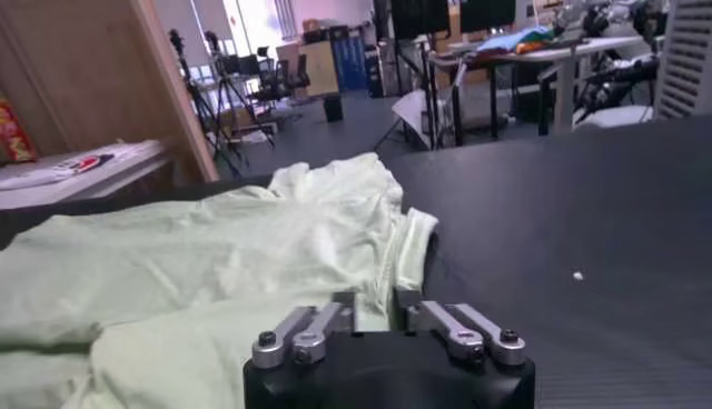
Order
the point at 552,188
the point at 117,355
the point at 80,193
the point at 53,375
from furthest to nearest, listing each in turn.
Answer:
the point at 80,193, the point at 552,188, the point at 53,375, the point at 117,355

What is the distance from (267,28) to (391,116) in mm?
3077

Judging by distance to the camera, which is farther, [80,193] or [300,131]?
[300,131]

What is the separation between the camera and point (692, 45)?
0.91m

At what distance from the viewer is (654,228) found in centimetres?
27.2

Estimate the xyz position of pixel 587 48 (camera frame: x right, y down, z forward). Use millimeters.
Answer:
(786, -554, 1235)

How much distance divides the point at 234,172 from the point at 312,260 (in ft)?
10.92

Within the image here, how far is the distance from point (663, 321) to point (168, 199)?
58.8 centimetres

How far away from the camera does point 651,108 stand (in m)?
2.26

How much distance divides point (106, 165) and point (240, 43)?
5.80 metres

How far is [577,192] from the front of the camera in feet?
1.12

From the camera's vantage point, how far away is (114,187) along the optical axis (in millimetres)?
923

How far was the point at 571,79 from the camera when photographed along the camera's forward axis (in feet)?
4.51

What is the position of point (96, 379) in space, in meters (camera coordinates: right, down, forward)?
(-0.146, 0.095, 0.202)

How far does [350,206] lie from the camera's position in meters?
0.39

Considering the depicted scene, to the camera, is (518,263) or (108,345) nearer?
(108,345)

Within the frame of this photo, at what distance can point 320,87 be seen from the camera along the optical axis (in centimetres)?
738.4

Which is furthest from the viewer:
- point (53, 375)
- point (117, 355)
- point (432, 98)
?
point (432, 98)

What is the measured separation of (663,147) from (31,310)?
0.65 meters

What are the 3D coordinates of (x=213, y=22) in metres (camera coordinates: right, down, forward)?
(-2.290, -2.969, 5.733)

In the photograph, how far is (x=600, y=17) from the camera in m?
2.02

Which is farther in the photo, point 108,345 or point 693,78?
point 693,78

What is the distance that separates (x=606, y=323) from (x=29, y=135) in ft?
6.17
